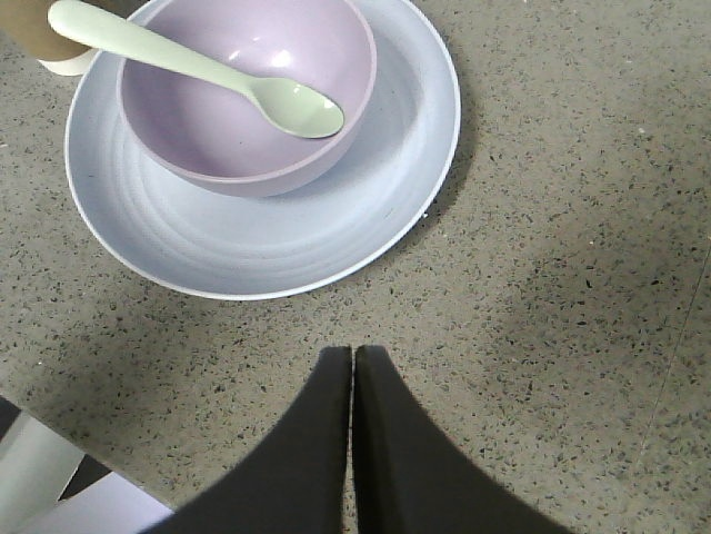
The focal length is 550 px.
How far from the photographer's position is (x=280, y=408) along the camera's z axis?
0.27 m

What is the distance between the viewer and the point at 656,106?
1.046ft

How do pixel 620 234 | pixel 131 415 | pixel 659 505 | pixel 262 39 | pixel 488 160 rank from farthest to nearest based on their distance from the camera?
1. pixel 262 39
2. pixel 488 160
3. pixel 620 234
4. pixel 131 415
5. pixel 659 505

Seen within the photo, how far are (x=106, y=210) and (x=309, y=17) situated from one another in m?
0.16

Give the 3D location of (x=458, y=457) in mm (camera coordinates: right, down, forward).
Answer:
(14, 29, 77)

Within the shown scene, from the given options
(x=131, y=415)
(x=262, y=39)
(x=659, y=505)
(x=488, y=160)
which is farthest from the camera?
(x=262, y=39)

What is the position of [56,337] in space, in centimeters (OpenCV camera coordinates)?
(-15.7, 4.6, 28.8)

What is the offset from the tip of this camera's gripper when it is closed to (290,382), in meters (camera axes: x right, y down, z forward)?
(-0.033, 0.035, 0.150)

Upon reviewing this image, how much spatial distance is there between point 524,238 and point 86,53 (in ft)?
0.97

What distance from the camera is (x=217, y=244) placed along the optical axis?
0.973 feet

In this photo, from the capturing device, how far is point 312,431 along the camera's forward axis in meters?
0.08

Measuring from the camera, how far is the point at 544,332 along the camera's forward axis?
0.896 feet

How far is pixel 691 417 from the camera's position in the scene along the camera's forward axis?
0.25m

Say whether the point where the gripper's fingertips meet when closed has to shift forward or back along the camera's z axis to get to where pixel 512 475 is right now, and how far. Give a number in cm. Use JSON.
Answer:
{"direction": "forward", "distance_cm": 12.8}

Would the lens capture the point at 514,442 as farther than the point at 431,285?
No

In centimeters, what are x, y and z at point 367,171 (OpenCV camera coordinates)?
(0.6, -4.4, 31.1)

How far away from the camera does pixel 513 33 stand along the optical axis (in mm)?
347

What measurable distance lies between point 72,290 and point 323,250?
13.8 cm

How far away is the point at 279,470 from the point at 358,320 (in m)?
0.21

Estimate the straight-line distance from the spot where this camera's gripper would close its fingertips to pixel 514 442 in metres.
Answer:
0.16

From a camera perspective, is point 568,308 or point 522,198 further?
point 522,198

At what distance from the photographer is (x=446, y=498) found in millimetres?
65

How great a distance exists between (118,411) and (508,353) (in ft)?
0.63

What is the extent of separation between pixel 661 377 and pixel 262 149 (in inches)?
9.38

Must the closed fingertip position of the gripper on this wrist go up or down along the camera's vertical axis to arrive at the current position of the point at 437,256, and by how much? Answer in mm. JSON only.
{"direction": "up", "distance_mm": 26}

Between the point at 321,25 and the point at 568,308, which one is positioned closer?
the point at 568,308

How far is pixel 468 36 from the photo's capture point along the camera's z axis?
350 millimetres
